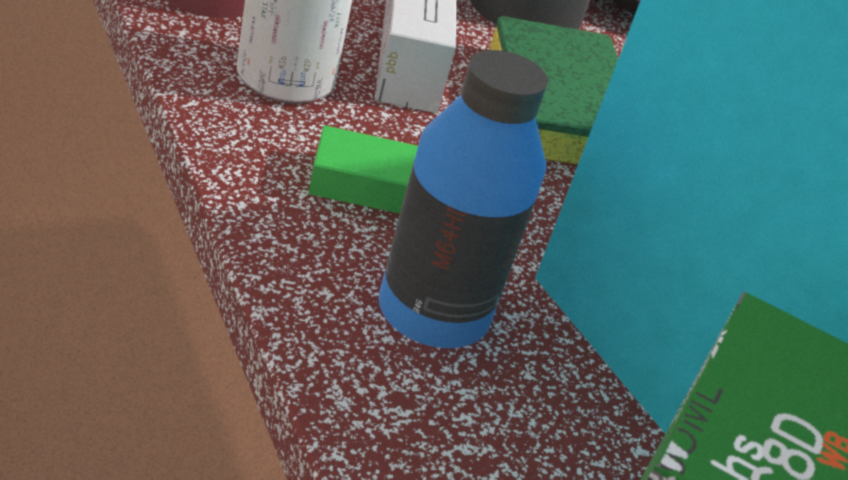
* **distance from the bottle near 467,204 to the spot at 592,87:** 221 mm
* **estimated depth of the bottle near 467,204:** 414 mm
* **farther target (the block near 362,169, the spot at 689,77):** the block near 362,169
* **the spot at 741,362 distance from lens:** 281 mm
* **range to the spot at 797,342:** 293 mm
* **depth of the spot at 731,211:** 400 mm
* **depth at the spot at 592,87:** 609 mm
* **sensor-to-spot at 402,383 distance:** 441 mm
